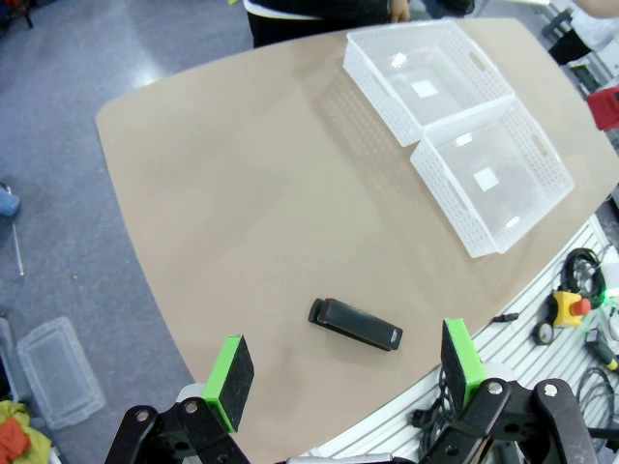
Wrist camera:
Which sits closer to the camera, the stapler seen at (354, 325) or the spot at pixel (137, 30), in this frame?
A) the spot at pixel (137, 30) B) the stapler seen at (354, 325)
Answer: B
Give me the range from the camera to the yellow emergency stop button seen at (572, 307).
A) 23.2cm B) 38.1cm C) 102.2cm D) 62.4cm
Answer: D
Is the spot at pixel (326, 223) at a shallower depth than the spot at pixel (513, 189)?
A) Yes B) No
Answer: A
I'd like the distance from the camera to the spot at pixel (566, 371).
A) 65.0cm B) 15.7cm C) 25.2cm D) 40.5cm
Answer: A
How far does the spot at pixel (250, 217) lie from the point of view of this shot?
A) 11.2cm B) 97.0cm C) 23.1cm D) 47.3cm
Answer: D
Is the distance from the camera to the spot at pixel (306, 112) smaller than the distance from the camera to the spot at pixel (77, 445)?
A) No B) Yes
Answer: B
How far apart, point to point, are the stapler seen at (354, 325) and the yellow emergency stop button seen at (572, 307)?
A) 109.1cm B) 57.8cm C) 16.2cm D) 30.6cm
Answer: B
